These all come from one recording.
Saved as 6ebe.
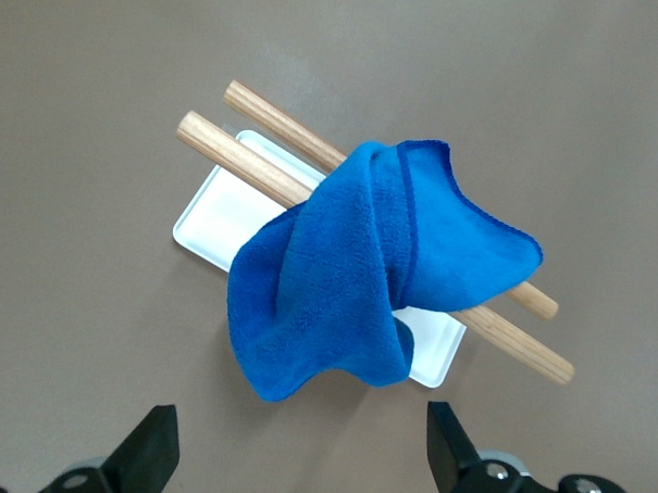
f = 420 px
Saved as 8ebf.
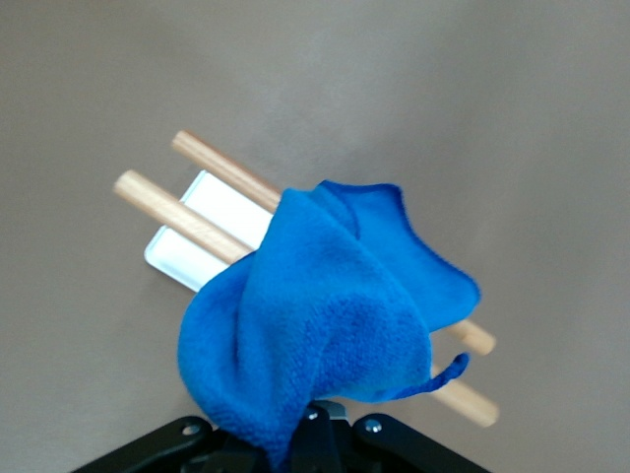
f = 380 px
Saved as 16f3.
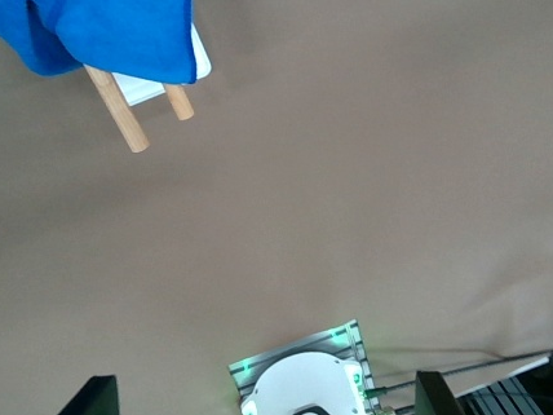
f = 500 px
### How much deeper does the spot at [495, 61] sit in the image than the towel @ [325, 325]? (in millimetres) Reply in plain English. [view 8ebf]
The additional distance from the camera to the spot at [495, 61], beyond the towel @ [325, 325], is 286 mm.

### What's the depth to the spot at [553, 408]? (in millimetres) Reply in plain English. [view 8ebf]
The camera is separated from the spot at [553, 408] by 361 mm.

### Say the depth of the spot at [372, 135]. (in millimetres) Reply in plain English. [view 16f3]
Looking through the camera, the spot at [372, 135] is about 579 mm away.

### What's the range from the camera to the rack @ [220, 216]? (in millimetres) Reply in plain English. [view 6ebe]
The z-distance from the camera to the rack @ [220, 216] is 321 mm.

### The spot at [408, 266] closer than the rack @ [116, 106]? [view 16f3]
Nope

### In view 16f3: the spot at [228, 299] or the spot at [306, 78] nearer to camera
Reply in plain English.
Comparing the spot at [228, 299] with the spot at [306, 78], the nearer to the camera is the spot at [306, 78].

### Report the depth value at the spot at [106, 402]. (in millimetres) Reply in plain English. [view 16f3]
The spot at [106, 402] is at a depth of 145 mm.

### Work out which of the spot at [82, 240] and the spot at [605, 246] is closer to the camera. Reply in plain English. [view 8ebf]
Of the spot at [605, 246] and the spot at [82, 240], the one nearer the lens is the spot at [82, 240].

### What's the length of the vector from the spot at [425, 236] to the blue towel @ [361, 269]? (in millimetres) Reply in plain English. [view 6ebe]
The vector from the spot at [425, 236] to the blue towel @ [361, 269] has a length of 46 mm.

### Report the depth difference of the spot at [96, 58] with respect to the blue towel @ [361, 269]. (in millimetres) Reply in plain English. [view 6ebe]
Compared with the blue towel @ [361, 269], the spot at [96, 58] is farther from the lens by 141 mm.

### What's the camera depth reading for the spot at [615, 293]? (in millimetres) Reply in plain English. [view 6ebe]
The z-distance from the camera to the spot at [615, 293] is 405 mm.

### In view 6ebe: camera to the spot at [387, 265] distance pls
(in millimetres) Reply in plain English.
The distance from the camera to the spot at [387, 265] is 190 mm.

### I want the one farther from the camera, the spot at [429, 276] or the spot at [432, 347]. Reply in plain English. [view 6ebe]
From the camera's viewpoint, the farther of the spot at [429, 276] and the spot at [432, 347] is the spot at [432, 347].

